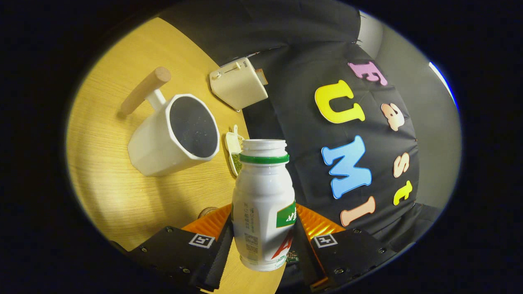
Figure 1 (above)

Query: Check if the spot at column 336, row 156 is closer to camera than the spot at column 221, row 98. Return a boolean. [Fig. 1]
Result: false
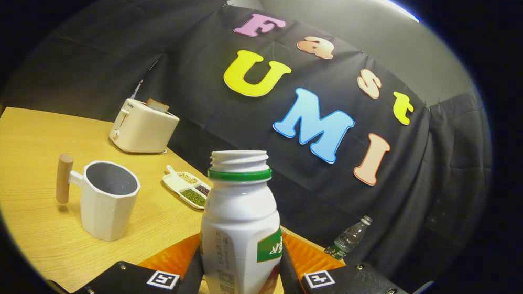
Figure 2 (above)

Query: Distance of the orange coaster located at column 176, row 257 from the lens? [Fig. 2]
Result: about 0.078 m
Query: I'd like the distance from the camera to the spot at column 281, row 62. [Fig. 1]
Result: about 0.683 m
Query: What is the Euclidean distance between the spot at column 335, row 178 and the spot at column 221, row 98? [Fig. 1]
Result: about 0.655 m
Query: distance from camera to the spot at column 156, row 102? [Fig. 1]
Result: about 0.089 m
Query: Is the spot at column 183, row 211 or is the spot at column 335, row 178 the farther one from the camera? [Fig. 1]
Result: the spot at column 335, row 178
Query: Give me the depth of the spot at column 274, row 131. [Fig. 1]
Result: about 0.686 m
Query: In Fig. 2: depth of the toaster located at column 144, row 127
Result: about 0.404 m
